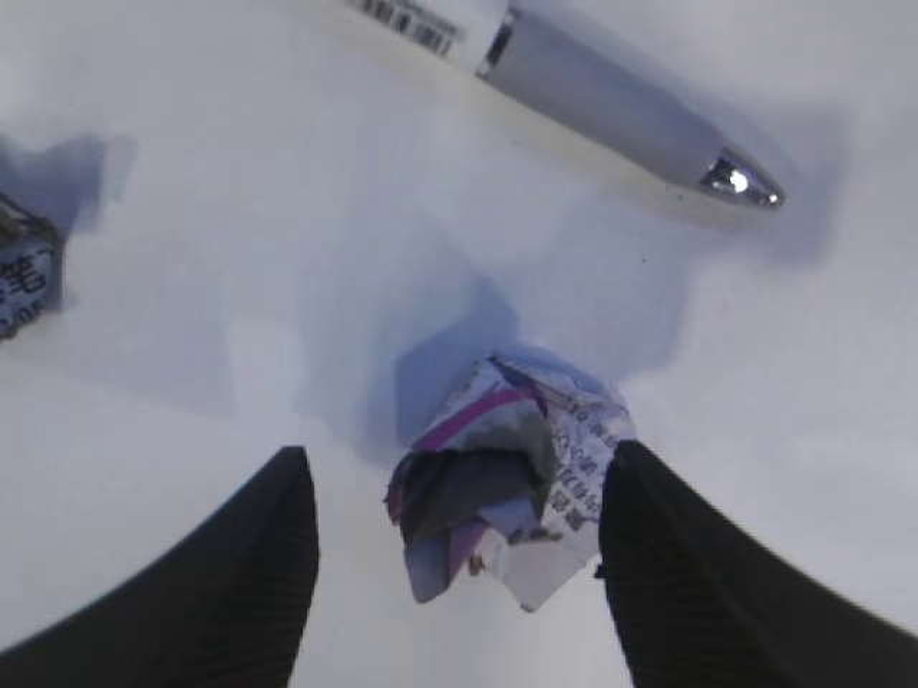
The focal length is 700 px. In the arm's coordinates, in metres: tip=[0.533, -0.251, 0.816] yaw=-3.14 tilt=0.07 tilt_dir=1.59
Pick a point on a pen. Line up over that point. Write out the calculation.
Pen: at (617, 108)
Going straight down, the gripper lands at: (455, 464)
Offset right in the picture ~ 0.026 m
Offset up in the picture ~ 0.056 m
Picture right, in the arm's axes = (cos(yaw), sin(yaw)) = (cos(-3.14), sin(-3.14)) = (-1.000, -0.002)
Picture up, in the arm's axes = (-sin(yaw), cos(yaw)) = (0.002, -1.000)
Move = offset right * picture right + offset up * picture up = 0.026 * (-1.000, -0.002) + 0.056 * (0.002, -1.000) = (-0.026, -0.056) m
Target = tip + move = (0.533, -0.251) + (-0.026, -0.056) = (0.507, -0.307) m
Length of the move = sqrt((-0.026)**2 + (-0.056)**2) = 0.062 m
Lined up before moving (within 0.02 m)? 0.062 >= 0.02, so no
